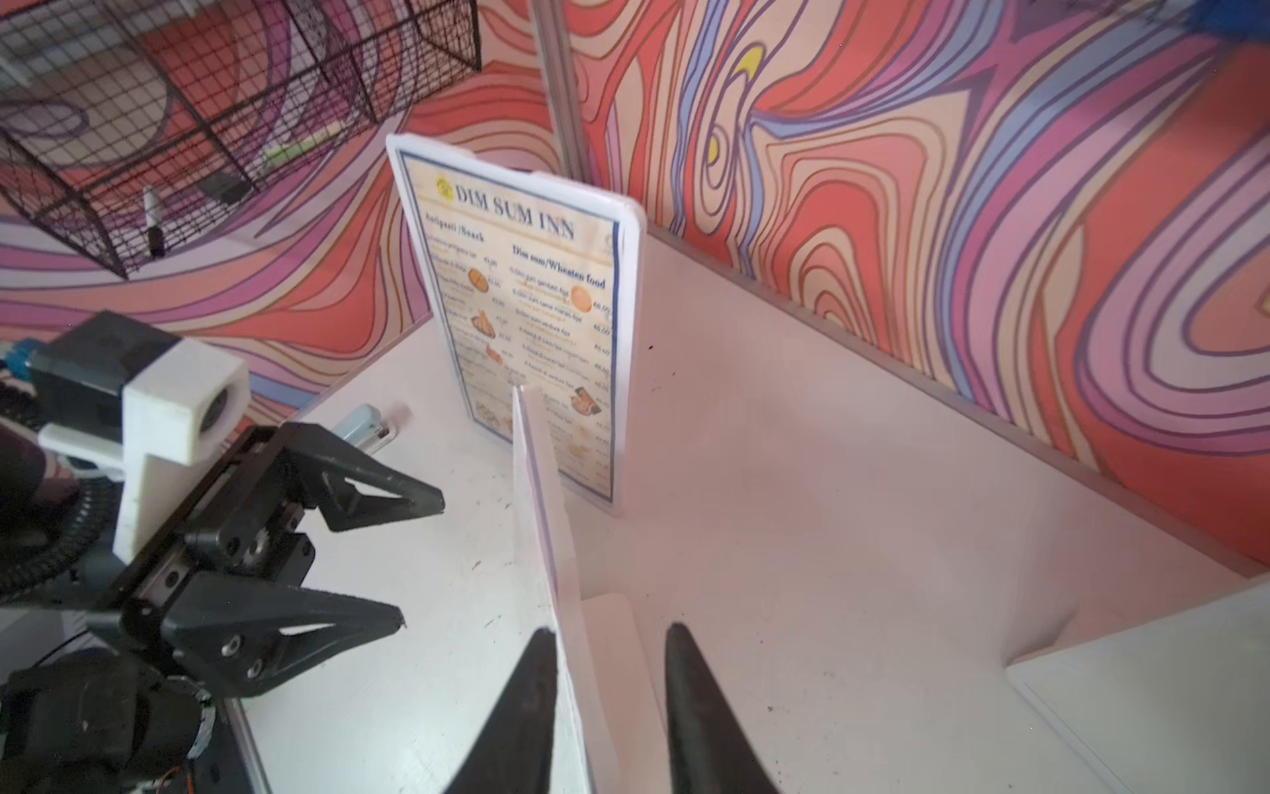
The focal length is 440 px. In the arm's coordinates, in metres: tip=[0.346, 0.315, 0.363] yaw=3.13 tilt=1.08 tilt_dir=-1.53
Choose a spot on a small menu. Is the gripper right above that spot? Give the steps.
Small menu: pixel (522, 255)
Spot straight below the gripper: (652, 711)
Offset right in the image ≈ -0.081 m
Offset up in the image ≈ 0.258 m
Image right, in the arm's axes = (cos(yaw), sin(yaw)) = (cos(3.13), sin(3.13)) = (-1.000, 0.012)
Image up, in the arm's axes = (-sin(yaw), cos(yaw)) = (-0.012, -1.000)
Move = offset right × image right + offset up × image up = -0.081 × (-1.000, 0.012) + 0.258 × (-0.012, -1.000) = (0.078, -0.259) m
Goal = tip + move = (0.346, 0.315) + (0.078, -0.259) = (0.424, 0.056) m
Distance to move = √(0.078² + (-0.259)²) = 0.270 m
Lined up (within 0.02 m)? 0.270 ≥ 0.02, so no
